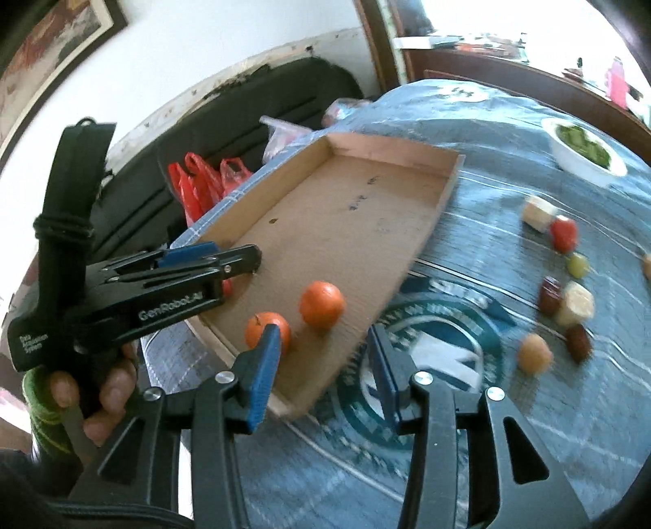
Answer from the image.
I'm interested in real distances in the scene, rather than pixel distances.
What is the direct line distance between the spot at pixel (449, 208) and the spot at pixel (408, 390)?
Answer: 8.3 in
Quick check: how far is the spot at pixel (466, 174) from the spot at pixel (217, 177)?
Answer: Around 36.2 in, point to point.
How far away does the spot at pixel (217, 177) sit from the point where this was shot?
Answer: About 35.5 in.
